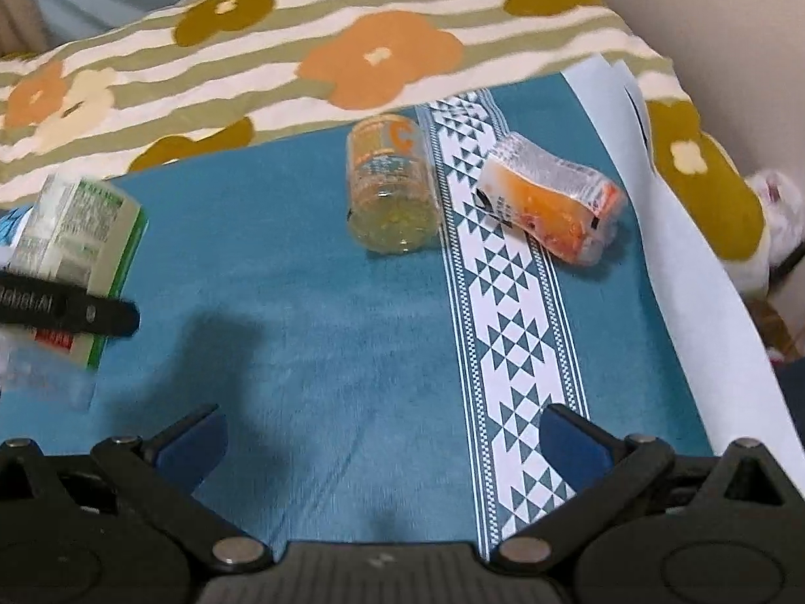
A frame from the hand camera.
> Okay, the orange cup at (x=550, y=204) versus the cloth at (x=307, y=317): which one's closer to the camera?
the orange cup
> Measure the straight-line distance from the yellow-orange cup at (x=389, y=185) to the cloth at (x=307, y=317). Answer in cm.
about 10.2 centimetres
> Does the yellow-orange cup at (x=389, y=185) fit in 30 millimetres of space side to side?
no
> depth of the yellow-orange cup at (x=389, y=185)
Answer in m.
about 0.292 metres
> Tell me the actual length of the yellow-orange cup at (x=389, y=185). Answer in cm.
about 9.6 centimetres
